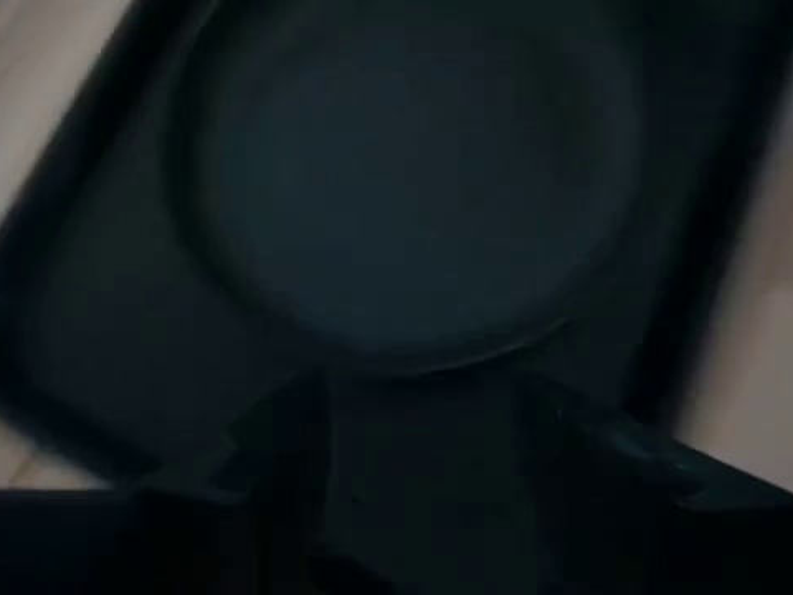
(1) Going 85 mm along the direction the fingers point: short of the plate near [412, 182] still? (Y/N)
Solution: Y.
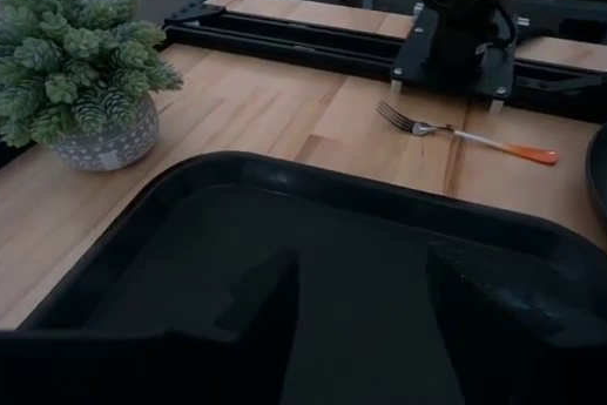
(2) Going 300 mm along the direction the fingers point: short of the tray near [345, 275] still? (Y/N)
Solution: N.
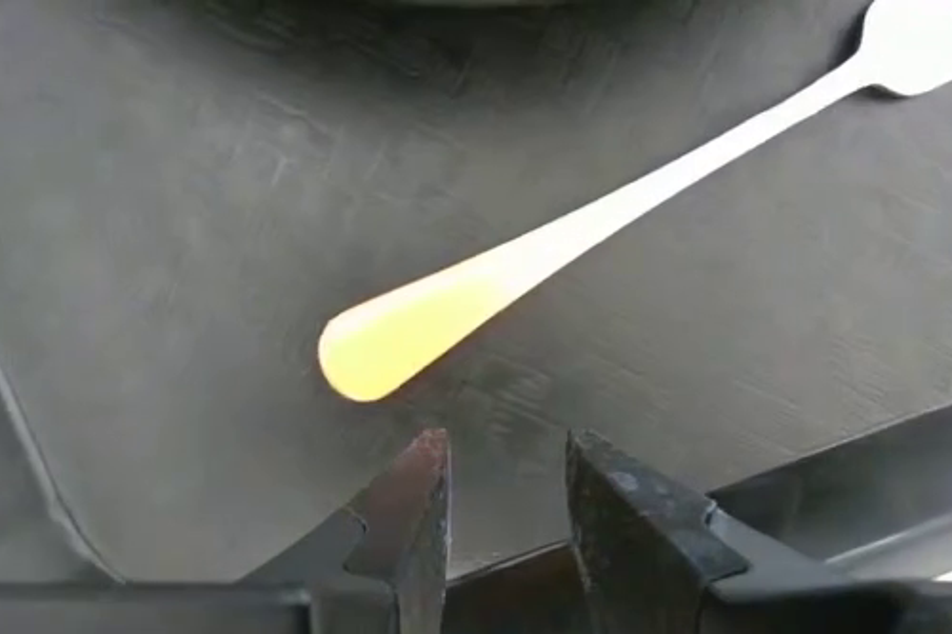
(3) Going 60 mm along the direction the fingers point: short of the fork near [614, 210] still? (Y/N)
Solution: N.
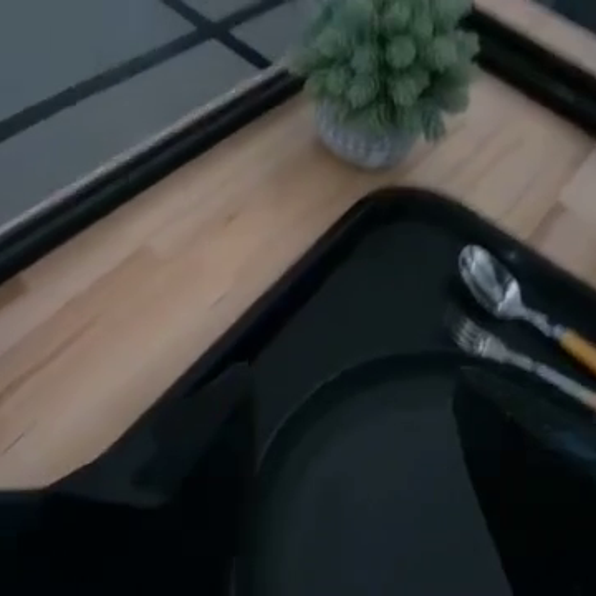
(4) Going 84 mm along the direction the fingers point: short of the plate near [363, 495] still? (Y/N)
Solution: Y.
